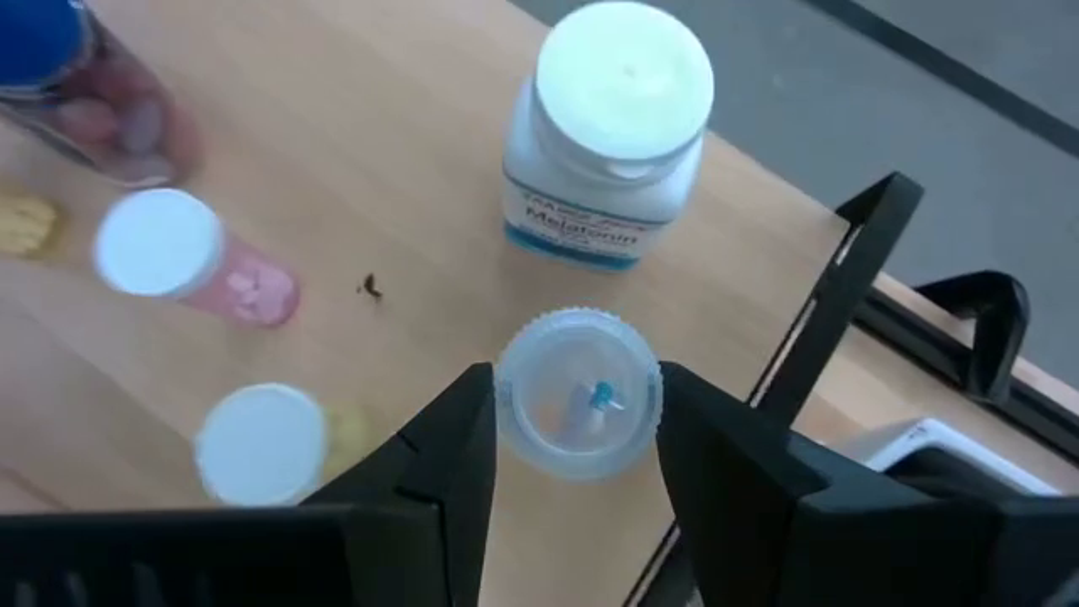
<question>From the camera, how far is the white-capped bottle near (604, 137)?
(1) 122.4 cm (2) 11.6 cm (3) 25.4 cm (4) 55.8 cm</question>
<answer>2</answer>
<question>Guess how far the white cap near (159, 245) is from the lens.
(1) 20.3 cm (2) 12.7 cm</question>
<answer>2</answer>
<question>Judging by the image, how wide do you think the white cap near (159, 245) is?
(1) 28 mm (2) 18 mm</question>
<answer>1</answer>
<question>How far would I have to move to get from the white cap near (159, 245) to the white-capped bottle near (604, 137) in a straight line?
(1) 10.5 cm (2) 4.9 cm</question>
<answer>1</answer>
